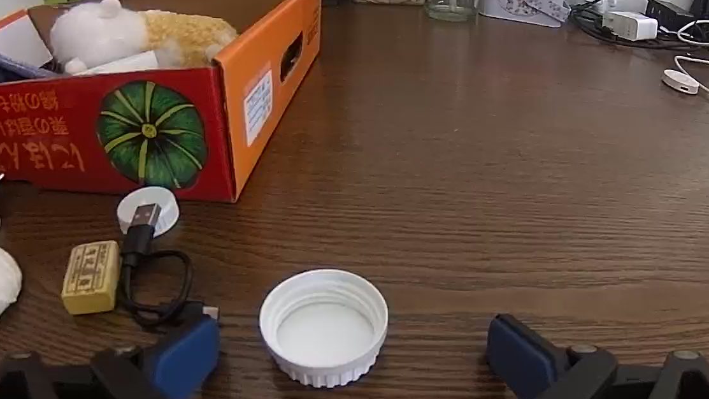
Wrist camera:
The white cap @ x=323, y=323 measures 4.1 cm across.
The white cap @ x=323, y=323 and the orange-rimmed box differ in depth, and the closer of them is the white cap.
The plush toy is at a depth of 25.2 cm.
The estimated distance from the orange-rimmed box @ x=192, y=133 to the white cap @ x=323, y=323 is 10.4 cm.
